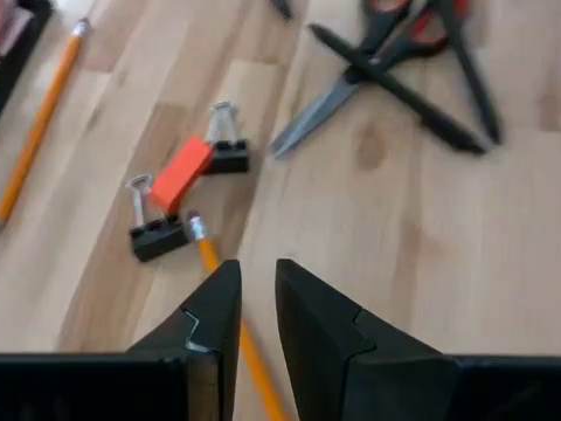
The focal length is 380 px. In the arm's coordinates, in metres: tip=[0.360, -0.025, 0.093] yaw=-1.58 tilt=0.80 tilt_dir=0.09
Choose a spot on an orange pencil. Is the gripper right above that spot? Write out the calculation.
Orange pencil: at (249, 350)
Spot straight below the gripper: (270, 335)
Gap right in the image ≈ -0.012 m
Gap up in the image ≈ -0.008 m
Image right, in the arm's axes = (cos(yaw), sin(yaw)) = (cos(-1.58), sin(-1.58)) = (-0.009, -1.000)
Image up, in the arm's axes = (-sin(yaw), cos(yaw)) = (1.000, -0.009)
Move = gap right × image right + gap up × image up = -0.012 × (-0.009, -1.000) + (-0.008) × (1.000, -0.009) = (-0.008, 0.012) m
Goal = tip + move = (0.360, -0.025) + (-0.008, 0.012) = (0.352, -0.013) m
Length of the move = √((-0.008)² + 0.012²) = 0.014 m
Lined up (within 0.02 m)? 0.014 < 0.02, so yes
